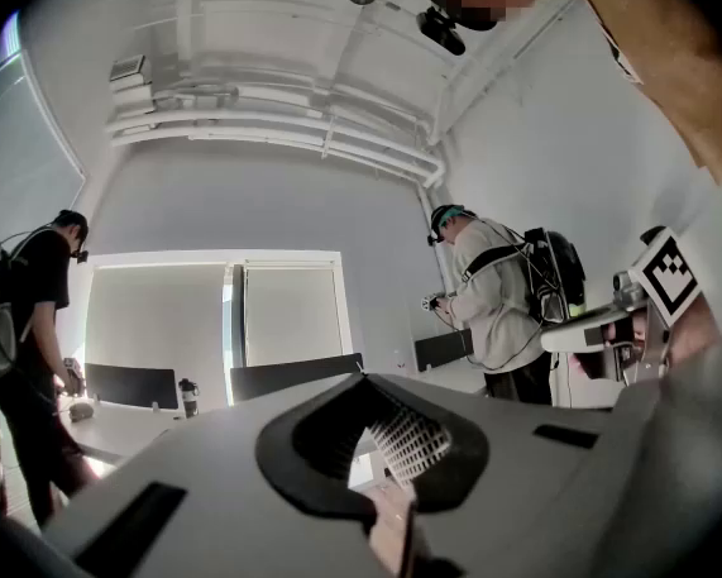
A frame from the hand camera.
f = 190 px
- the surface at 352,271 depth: 147.8 centimeters
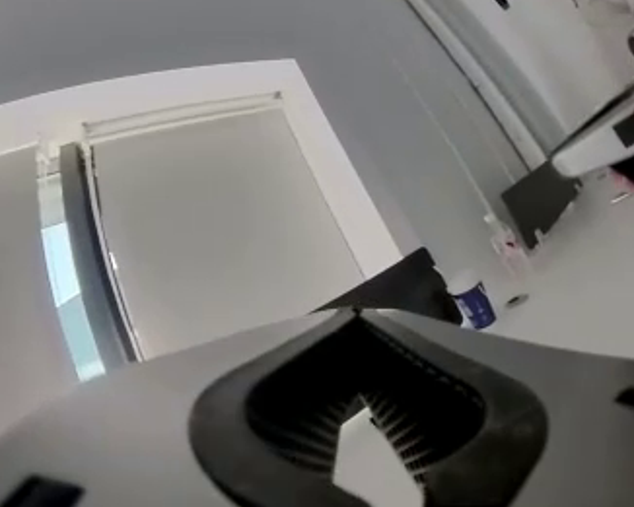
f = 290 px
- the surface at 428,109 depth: 110.7 centimeters
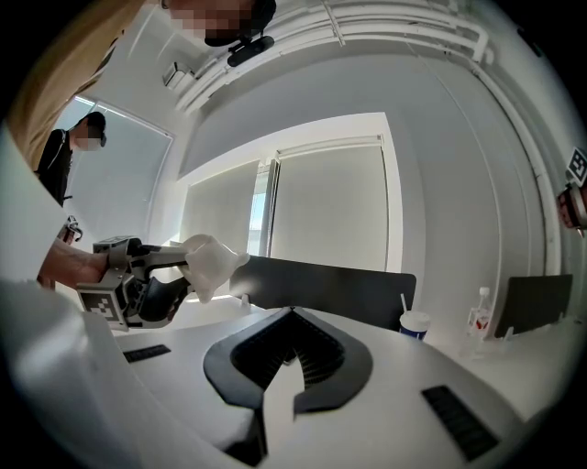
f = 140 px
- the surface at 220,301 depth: 61.5 centimeters
